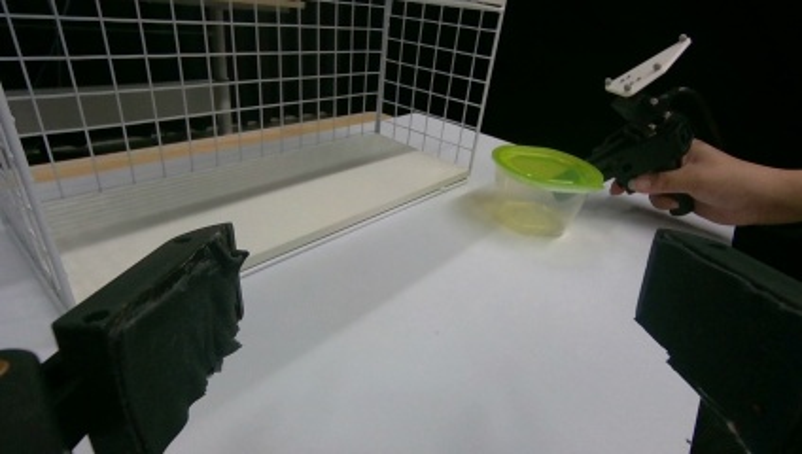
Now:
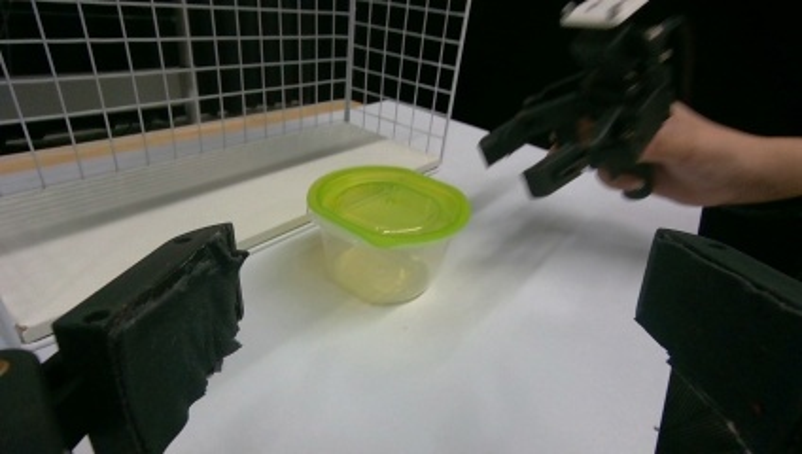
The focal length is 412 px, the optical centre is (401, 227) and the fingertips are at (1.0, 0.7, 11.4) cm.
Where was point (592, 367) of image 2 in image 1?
[616, 375]
